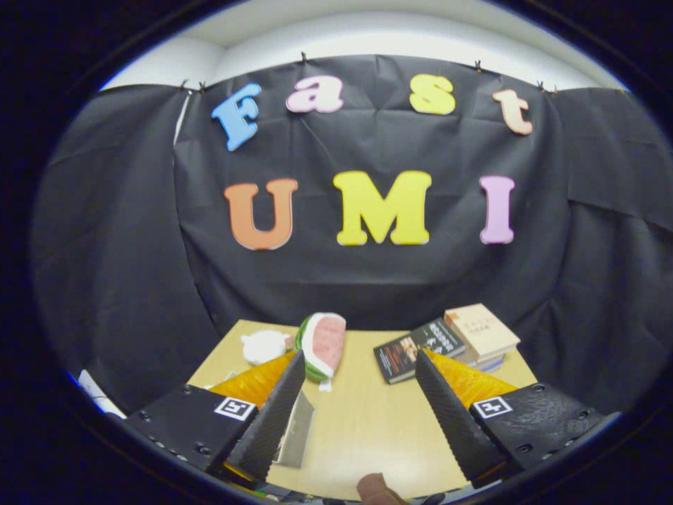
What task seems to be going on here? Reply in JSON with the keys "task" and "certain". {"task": "unclear, perhaps a gripper demonstration or display", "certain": false}
Roughly how far is the point at (354, 279) from the spot seen at (399, 358) in the actual scene? The straight-line distance between the point at (354, 279) and the spot seen at (399, 358) is 15.9 inches.
Find the real distance, not the image one, between the white plush seen at (264, 346) and the watermelon-slice toy seen at (324, 344). The watermelon-slice toy seen at (324, 344) lies at a distance from the white plush seen at (264, 346) of about 8.0 inches.
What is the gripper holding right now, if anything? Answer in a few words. Nothing, it is open
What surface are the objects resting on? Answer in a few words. A light wooden table
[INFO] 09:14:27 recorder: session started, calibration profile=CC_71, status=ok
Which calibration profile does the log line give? The calibration profile in the log line is CC_71.
